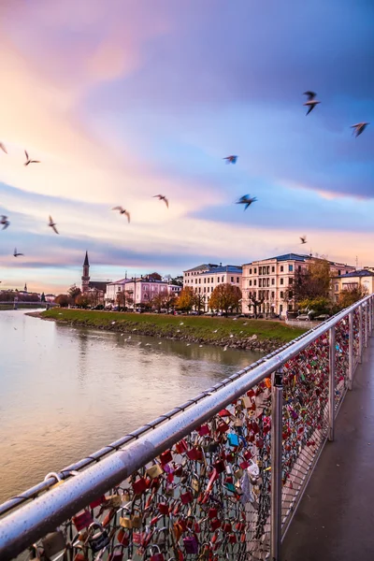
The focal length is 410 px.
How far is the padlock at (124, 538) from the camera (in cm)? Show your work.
Edge pixels: (123, 528), (123, 546)
Real span: about 6.4 cm
Span in pixels = 546 - 528 = 18 px
Distance = focal length * real span / span in pixels = 410 * 6.4 / 18 = 145.8 cm
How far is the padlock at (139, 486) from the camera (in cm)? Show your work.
Edge pixels: (133, 491), (146, 482)
Real span: about 5.4 cm
Span in pixels = sqrt((146 - 133)^2 + (491 - 482)^2) = 16 px
Distance = focal length * real span / span in pixels = 410 * 5.4 / 16 = 138.4 cm
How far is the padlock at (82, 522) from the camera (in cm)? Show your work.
Edge pixels: (73, 524), (91, 515)
Real span: about 5.7 cm
Span in pixels = sqrt((91 - 73)^2 + (524 - 515)^2) = 20 px
Distance = focal length * real span / span in pixels = 410 * 5.7 / 20 = 116.8 cm
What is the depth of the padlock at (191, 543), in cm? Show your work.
Edge pixels: (190, 532), (190, 554)
Real span: about 8.8 cm
Span in pixels = 554 - 532 = 22 px
Distance = focal length * real span / span in pixels = 410 * 8.8 / 22 = 164.0 cm
